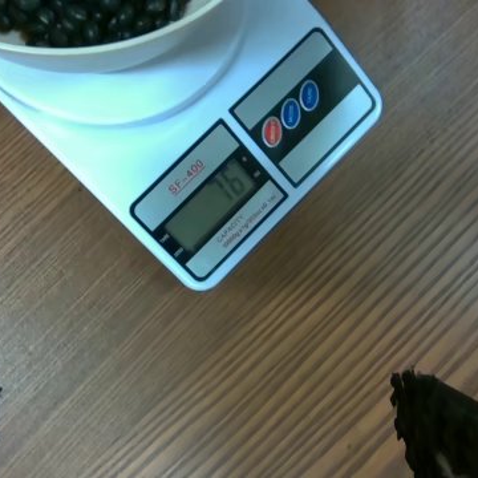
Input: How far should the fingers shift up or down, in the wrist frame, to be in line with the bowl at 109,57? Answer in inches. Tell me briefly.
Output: I'd say 2.5 in up.
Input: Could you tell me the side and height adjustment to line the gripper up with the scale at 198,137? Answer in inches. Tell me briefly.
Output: Translate 0.2 in to the left and 0.9 in up.
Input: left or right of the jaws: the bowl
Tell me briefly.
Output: My answer: left.
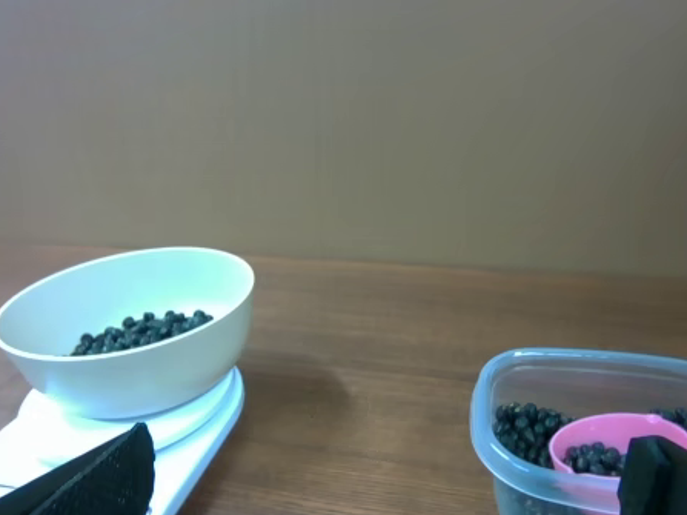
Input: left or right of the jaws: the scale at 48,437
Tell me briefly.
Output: My answer: left.
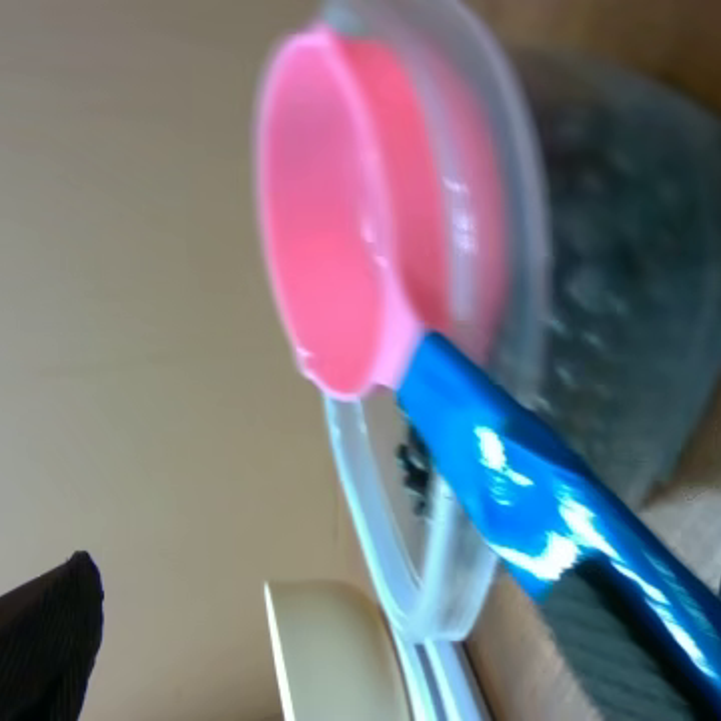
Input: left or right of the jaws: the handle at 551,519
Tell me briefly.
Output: My answer: right.
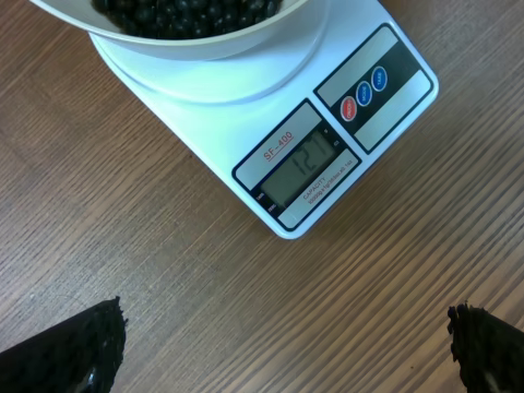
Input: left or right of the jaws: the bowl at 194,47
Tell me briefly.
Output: My answer: left.
